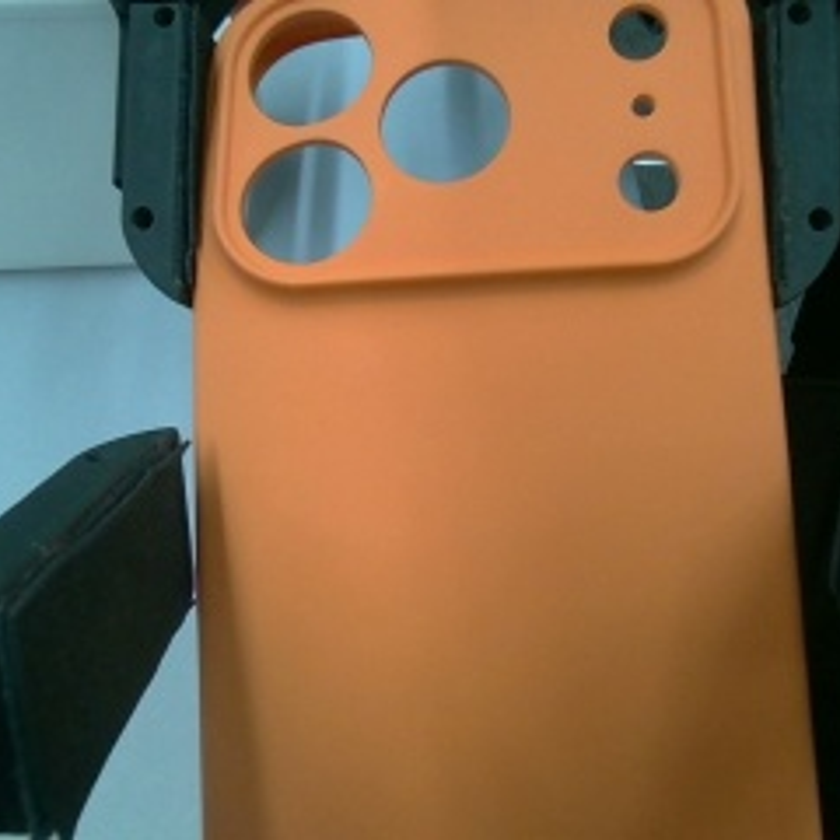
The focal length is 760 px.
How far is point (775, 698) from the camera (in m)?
0.08
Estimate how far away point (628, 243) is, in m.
0.09
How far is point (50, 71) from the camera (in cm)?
17.6
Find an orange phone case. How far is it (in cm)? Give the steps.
Position in the image: (498, 610)
Edges: (197, 419), (782, 419)
Span in the image = 782 - 197 = 585 px
Physical span ~ 7.0 cm
Distance from the camera = focal length * physical span / span in the image = 760 * 7.0 / 585 = 9.1 cm
